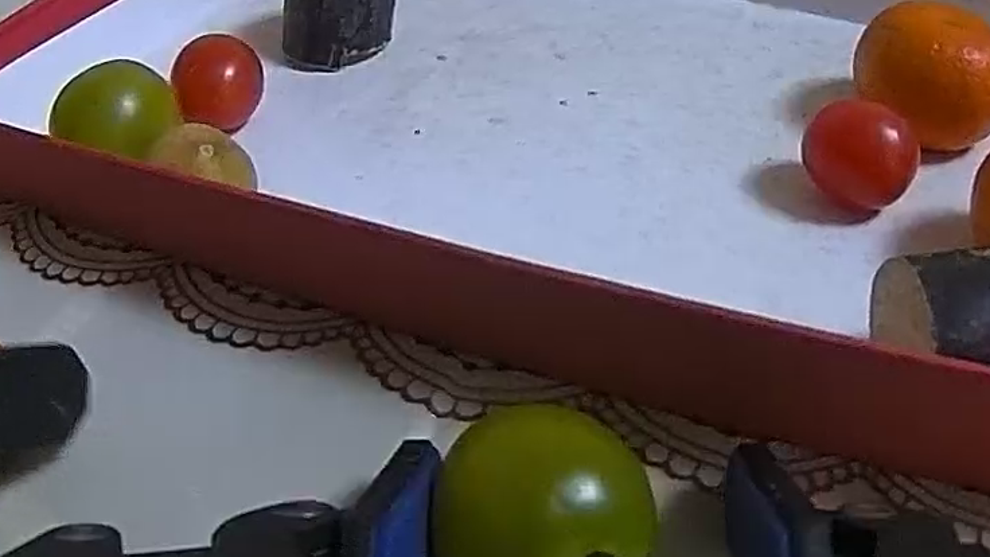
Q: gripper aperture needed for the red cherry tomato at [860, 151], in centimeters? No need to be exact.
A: 3cm
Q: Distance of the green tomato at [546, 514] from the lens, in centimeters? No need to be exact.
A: 12cm
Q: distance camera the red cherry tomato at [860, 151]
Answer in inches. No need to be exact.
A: 9in
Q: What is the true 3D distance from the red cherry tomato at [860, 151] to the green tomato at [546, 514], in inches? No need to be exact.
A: 5in
